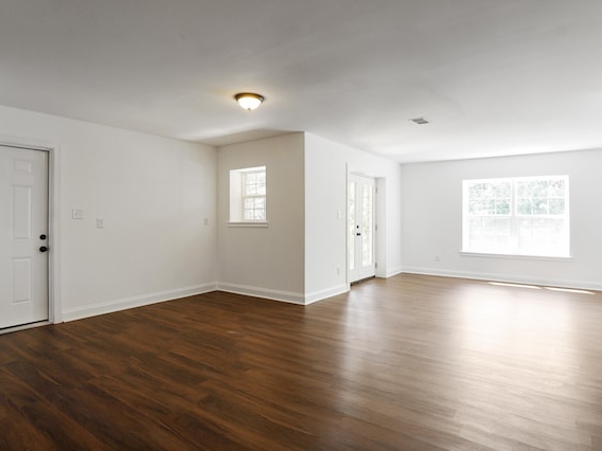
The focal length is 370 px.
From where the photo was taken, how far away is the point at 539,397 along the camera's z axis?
8.23 feet

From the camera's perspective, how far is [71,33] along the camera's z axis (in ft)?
8.03

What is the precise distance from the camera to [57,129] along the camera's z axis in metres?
4.40

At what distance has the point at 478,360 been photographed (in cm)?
319

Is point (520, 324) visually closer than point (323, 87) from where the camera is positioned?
No

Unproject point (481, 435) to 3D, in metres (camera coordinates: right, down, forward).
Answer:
(1.00, 1.17, 2.07)

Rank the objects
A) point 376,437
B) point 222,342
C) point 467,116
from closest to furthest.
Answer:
1. point 376,437
2. point 222,342
3. point 467,116

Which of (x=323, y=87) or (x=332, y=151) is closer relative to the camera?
(x=323, y=87)

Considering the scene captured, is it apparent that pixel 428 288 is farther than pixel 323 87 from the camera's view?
Yes

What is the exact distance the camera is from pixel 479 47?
8.66 ft

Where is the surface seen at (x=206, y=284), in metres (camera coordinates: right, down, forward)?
(-1.59, 0.99, 6.21)

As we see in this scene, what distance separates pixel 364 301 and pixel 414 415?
10.5ft

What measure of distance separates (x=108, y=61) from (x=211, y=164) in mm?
3415

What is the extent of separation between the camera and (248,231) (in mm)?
5919

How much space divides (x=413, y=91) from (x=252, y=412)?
3.10 m

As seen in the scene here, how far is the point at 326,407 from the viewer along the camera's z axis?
2.38m

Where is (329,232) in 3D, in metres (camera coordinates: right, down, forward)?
(0.43, 0.11, 5.73)

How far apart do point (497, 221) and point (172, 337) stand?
642cm

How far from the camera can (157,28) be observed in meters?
2.39

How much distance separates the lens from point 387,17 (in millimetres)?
2257

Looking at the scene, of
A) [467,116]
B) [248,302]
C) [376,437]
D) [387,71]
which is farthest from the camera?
[248,302]

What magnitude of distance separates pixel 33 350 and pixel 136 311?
1.51m

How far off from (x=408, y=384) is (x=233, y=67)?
280 cm
